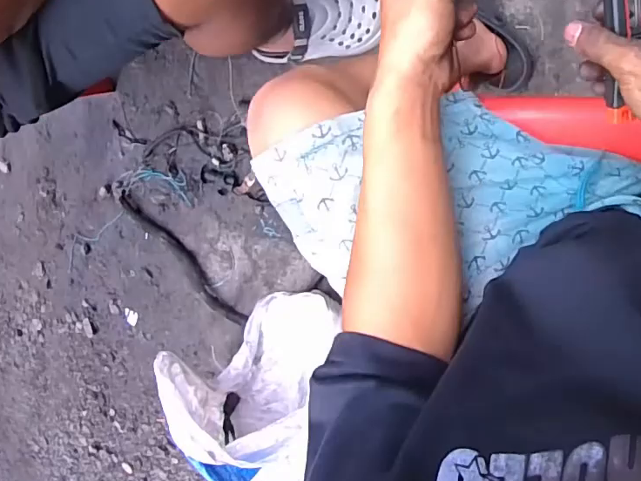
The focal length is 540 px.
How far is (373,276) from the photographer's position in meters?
0.359

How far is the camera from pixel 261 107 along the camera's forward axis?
0.431 meters

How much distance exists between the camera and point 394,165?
1.143 feet

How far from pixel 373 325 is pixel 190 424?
2.206 feet

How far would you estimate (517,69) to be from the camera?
724 mm

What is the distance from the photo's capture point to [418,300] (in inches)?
13.78

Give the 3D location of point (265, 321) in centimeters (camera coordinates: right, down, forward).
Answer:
(-12.0, 16.8, 111.1)

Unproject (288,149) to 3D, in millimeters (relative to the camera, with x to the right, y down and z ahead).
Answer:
(-25, -68, 410)

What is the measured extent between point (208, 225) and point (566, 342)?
936 mm

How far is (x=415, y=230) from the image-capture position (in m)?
0.349

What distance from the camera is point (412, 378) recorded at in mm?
337

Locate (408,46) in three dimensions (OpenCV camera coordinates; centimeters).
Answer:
(5.4, -12.6, 33.2)

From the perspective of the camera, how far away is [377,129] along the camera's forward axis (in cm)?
35.2

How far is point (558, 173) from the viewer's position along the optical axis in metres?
0.405
